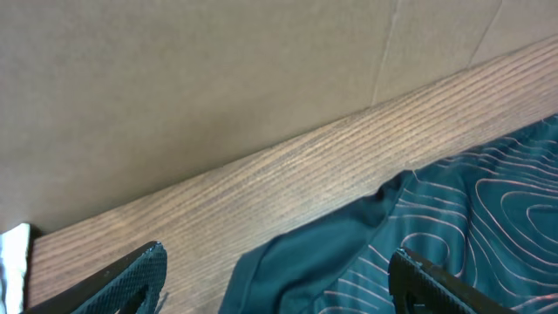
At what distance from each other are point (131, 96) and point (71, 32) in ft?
0.176

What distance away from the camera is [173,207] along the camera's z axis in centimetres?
27.7

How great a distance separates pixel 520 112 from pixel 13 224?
521 millimetres

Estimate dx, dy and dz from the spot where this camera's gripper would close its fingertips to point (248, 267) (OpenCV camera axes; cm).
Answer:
(-2.4, 5.3, 12.9)

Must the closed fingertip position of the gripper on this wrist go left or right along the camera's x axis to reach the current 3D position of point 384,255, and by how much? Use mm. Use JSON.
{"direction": "right", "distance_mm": 83}

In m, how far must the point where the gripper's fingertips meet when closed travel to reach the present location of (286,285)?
0.136

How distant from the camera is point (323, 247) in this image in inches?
9.02

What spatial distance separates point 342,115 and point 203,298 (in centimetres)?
23.0

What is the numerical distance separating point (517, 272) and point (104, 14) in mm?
332

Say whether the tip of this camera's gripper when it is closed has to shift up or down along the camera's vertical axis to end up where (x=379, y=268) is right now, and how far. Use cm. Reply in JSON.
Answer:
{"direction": "down", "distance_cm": 5.1}

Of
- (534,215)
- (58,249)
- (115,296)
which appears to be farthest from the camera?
(58,249)

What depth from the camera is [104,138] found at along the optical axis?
0.224 metres

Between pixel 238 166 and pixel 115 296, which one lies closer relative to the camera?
pixel 115 296

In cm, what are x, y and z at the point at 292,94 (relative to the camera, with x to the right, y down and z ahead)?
(1.2, -5.9, 26.8)

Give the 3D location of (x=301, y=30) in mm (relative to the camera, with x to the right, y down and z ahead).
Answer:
(16, -99, 219)

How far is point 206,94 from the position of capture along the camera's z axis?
23.1 centimetres

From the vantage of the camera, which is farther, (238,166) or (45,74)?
(238,166)

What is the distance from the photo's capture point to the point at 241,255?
23.7 centimetres

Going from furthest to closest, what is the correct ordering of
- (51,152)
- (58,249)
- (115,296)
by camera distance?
(58,249) → (51,152) → (115,296)

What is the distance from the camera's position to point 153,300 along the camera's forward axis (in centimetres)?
8.7

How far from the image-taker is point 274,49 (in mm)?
223

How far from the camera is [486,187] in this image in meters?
0.255

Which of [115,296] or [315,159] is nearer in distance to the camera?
[115,296]

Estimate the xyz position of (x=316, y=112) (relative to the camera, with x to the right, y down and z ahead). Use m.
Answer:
(0.038, -0.048, 0.302)

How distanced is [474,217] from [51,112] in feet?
1.107

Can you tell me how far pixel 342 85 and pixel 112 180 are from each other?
0.787 feet

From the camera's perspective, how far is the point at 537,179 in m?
0.258
